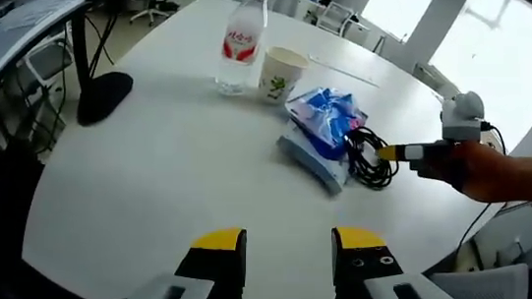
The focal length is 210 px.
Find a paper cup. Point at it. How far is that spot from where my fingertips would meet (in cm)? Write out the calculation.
Where the fingertips would meet: pixel (285, 219), depth ≈ 12.4 cm
Paper cup: pixel (284, 66), depth ≈ 28.2 cm
Ahead = object depth - fingertip depth = 28.2 - 12.4 = 15.8 cm
Right of the fingertips ≈ -0.4 cm
Down from the fingertips ≈ -15.4 cm
Total distance = √(ahead² + right² + down²) = √(15.8² + (-0.4)² + (-15.4)²) = 22.1 cm
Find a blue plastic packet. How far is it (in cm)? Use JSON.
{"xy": [325, 113], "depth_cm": 28.1}
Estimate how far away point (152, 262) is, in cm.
12.2
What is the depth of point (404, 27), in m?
2.87
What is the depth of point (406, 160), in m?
0.29
